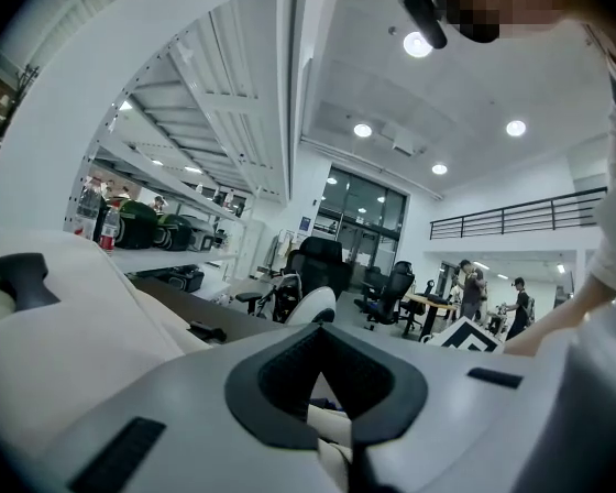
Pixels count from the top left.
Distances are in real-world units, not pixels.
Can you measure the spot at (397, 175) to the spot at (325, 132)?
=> About 3.24 meters.
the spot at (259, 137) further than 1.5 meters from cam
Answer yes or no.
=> Yes.
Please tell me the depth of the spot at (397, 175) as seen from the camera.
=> About 5.64 meters.
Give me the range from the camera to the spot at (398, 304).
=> About 1.96 meters.
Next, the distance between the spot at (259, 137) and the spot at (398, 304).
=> About 3.37 meters.
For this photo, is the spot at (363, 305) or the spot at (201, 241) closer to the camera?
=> The spot at (201, 241).
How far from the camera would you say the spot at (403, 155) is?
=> About 5.15 meters.
